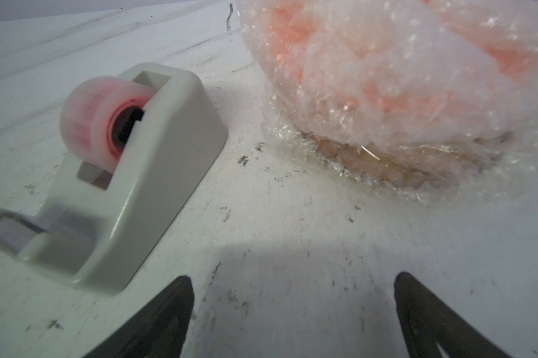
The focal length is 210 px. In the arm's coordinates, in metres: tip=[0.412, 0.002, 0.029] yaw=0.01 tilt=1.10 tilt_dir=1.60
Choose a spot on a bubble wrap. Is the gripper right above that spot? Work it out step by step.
Bubble wrap: at (431, 86)
Where the gripper would land: (292, 293)
Offset right in the image ≈ 0.057 m
Offset up in the image ≈ 0.055 m
Image right, in the arm's axes = (cos(yaw), sin(yaw)) = (cos(0.01), sin(0.01)) = (1.000, 0.010)
Image up, in the arm's axes = (-sin(yaw), cos(yaw)) = (-0.010, 1.000)
Move = offset right × image right + offset up × image up = 0.057 × (1.000, 0.010) + 0.055 × (-0.010, 1.000) = (0.056, 0.056) m
Goal = tip + move = (0.412, 0.002) + (0.056, 0.056) = (0.468, 0.058) m
Length of the move = √(0.056² + 0.056²) = 0.079 m
Lined up (within 0.02 m)? 0.079 ≥ 0.02, so no
